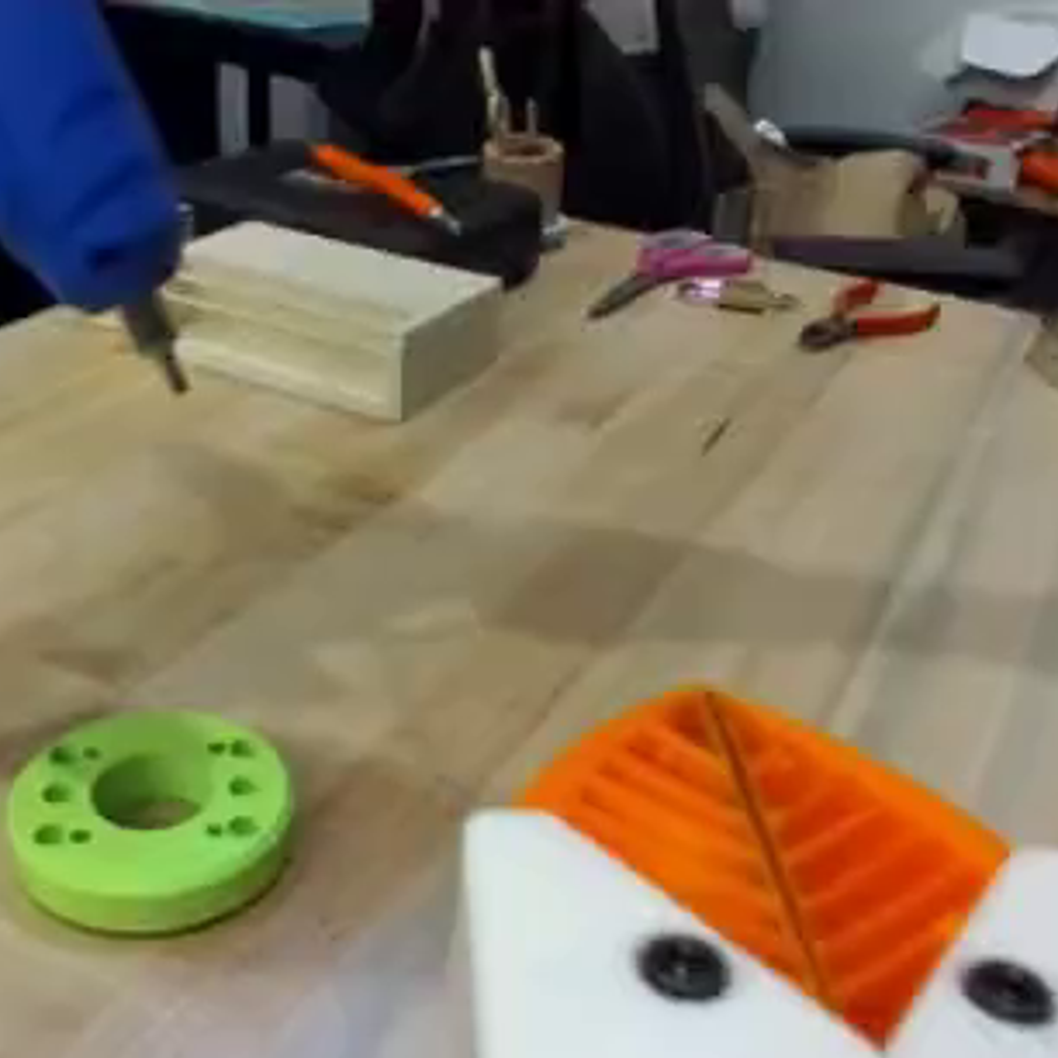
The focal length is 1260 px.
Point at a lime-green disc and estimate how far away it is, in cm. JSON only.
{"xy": [150, 807], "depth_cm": 41.1}
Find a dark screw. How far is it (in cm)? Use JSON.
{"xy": [679, 962], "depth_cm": 11.6}
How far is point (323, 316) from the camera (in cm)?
69.1
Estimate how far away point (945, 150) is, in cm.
211.5
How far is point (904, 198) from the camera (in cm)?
175.4
